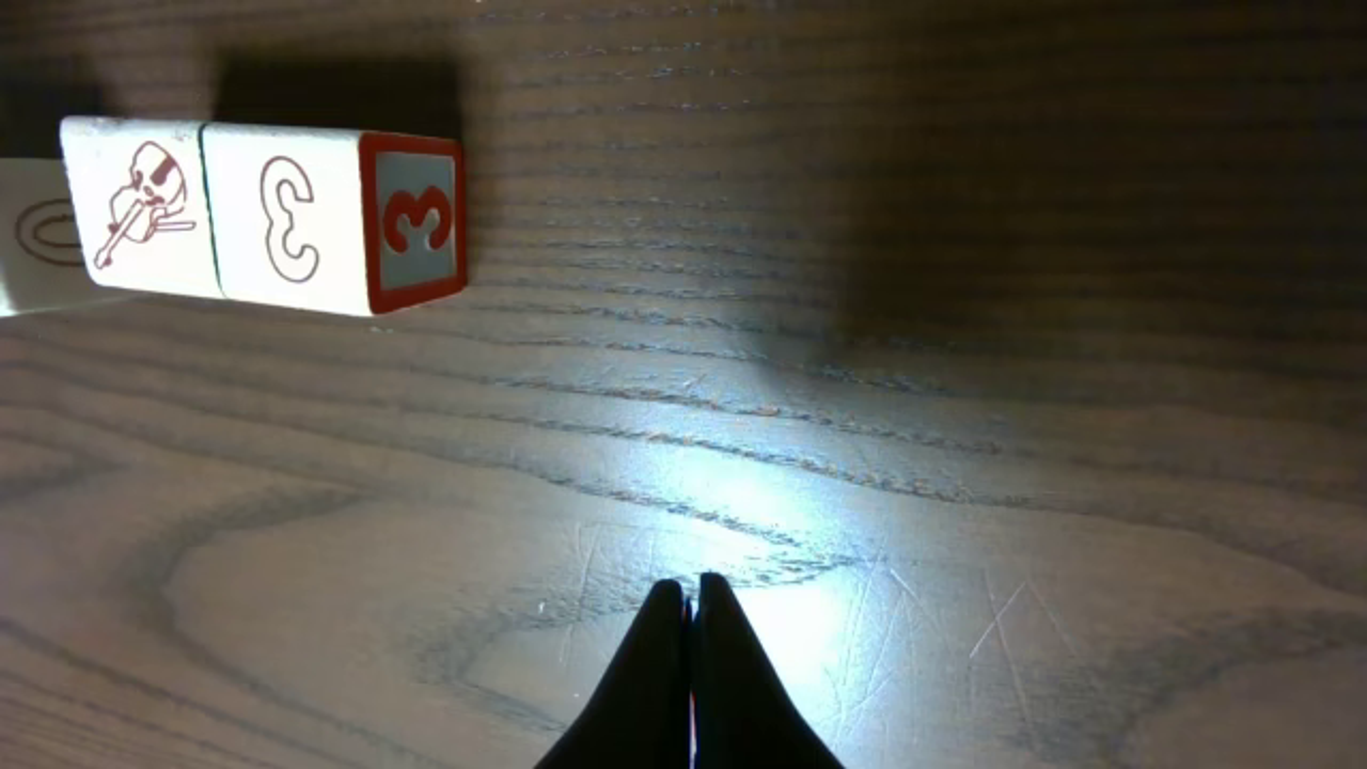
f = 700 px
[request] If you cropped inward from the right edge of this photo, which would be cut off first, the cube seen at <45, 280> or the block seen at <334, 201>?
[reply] the block
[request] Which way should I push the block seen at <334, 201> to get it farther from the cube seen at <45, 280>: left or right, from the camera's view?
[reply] right
